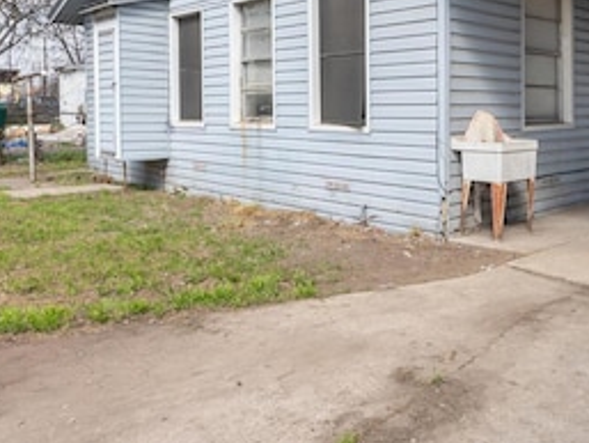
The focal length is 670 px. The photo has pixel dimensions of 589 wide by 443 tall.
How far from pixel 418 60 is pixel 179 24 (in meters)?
4.91

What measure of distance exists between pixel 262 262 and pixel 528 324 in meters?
2.36

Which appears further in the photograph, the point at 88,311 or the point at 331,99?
the point at 331,99

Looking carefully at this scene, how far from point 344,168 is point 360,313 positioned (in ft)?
9.74

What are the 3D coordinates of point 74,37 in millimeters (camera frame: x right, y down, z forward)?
(-6547, -5766, 22173)

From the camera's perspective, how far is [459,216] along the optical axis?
239 inches

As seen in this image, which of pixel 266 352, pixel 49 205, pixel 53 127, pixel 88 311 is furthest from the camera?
pixel 53 127

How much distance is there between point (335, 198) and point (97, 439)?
445 centimetres

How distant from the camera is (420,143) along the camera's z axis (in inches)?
238

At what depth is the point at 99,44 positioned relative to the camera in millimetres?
10251

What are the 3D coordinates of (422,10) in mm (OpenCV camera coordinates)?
(1134, -1897, 5748)

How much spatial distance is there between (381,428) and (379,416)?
3.9 inches

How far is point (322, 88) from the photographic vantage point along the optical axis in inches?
281

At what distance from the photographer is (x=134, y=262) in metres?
5.71

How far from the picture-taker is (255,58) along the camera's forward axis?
8257mm

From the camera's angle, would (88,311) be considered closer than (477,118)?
Yes

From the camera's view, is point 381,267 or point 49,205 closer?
point 381,267

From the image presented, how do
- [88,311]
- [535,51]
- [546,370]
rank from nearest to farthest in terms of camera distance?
[546,370] → [88,311] → [535,51]

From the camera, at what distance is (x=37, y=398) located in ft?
11.3

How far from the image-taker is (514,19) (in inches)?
243

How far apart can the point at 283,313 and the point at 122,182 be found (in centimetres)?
728

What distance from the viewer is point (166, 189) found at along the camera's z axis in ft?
33.7

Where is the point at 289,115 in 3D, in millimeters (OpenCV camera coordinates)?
(-27, -1191, 7606)
